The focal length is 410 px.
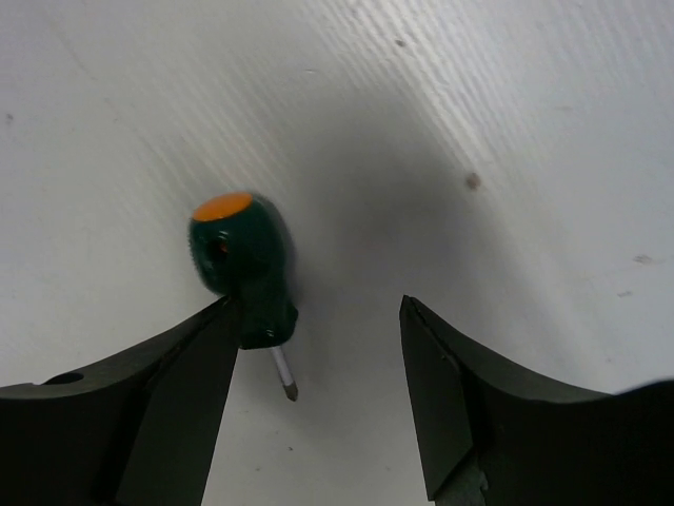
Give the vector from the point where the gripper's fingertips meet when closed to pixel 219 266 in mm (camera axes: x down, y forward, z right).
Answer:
(-14, -4, -35)

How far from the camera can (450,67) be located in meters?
0.14

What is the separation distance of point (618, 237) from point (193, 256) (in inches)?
6.33

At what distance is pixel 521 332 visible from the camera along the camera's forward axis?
175mm

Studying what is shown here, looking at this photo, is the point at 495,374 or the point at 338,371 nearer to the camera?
the point at 495,374

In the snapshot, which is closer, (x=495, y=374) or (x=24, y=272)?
(x=495, y=374)

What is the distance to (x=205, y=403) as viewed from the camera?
112 mm

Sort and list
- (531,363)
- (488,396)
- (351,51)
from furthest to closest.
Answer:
(531,363)
(351,51)
(488,396)

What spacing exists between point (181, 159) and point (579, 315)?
174 millimetres

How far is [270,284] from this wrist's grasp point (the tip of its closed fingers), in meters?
0.02

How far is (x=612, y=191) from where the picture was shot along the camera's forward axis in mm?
151

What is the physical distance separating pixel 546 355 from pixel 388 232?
0.09 meters

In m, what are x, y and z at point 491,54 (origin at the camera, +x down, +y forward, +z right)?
(-0.070, 0.140, 0.053)

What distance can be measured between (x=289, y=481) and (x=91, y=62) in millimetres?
215

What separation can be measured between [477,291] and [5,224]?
0.687ft

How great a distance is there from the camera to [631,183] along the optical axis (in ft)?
0.49

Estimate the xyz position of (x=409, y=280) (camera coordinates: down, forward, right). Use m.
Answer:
(0.009, 0.172, 0.030)

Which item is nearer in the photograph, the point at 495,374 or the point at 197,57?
the point at 495,374

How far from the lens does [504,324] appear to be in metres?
0.17

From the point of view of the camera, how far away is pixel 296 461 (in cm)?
21.4

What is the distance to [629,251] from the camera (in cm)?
15.8

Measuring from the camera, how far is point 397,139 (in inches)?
6.01

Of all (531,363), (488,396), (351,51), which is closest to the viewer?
(488,396)

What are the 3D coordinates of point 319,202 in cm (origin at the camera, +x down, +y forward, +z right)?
(-2.2, 16.4, -0.7)

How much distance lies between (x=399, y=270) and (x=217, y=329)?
80 millimetres

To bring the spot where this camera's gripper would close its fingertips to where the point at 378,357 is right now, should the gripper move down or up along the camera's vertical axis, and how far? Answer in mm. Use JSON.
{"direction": "down", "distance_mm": 28}

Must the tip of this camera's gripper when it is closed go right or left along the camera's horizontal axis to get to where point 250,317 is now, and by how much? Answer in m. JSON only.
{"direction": "left", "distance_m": 0.027}
